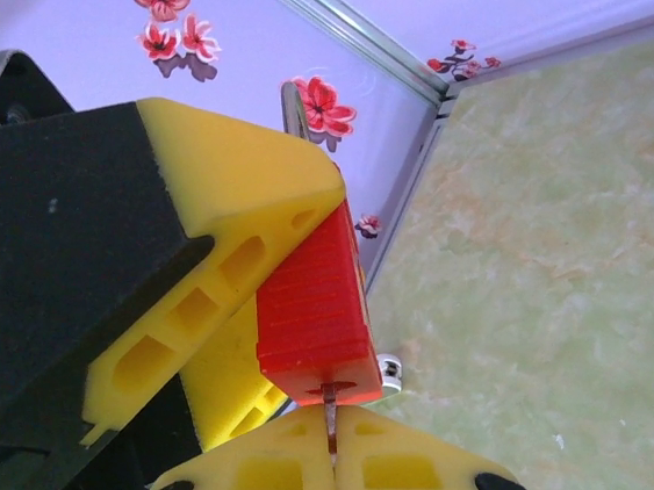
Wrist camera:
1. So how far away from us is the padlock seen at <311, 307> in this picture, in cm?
8.2
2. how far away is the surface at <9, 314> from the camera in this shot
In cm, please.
6.1
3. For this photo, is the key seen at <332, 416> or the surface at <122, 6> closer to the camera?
key seen at <332, 416>
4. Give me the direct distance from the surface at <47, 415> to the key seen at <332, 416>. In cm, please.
4.6
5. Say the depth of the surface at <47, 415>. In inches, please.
2.4
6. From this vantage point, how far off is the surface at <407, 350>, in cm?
49.6
